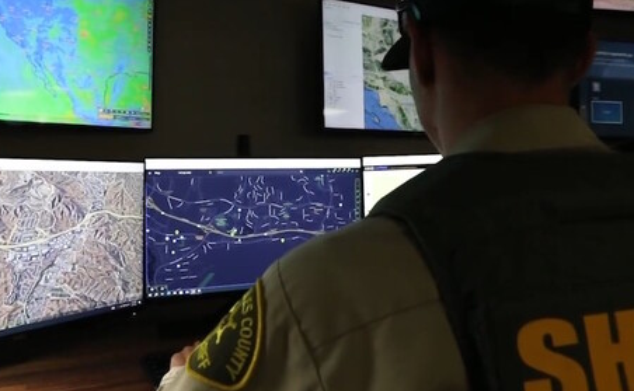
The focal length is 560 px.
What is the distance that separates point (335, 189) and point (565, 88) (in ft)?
2.71

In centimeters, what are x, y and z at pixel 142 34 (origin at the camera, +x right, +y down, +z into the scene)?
(-44, -41, 140)

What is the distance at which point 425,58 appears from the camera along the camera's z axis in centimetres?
78

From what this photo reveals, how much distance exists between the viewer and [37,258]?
1.08m

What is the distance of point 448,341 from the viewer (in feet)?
1.77

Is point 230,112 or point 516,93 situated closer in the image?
point 516,93

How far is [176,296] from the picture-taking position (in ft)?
4.31

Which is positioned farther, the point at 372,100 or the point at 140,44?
the point at 372,100

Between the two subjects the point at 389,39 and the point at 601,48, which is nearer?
the point at 389,39

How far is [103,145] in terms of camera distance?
1397mm

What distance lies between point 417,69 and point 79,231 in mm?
763

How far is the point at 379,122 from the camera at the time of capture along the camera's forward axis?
1775 mm

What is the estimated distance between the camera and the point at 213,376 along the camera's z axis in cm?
57

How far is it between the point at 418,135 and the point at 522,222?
1.33m

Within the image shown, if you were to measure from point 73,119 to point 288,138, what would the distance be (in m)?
0.60

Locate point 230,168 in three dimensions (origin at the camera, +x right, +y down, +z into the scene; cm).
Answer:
(-21, -7, 138)

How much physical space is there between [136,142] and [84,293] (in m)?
0.44

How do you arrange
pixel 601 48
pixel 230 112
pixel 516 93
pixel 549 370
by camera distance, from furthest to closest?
pixel 601 48
pixel 230 112
pixel 516 93
pixel 549 370

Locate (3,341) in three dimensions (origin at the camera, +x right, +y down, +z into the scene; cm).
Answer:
(-57, 27, 104)

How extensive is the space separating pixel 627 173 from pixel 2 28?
1.22m

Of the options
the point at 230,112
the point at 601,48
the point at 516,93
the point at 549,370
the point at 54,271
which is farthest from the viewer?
the point at 601,48

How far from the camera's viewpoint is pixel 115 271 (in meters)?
1.22

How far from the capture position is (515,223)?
0.57 m
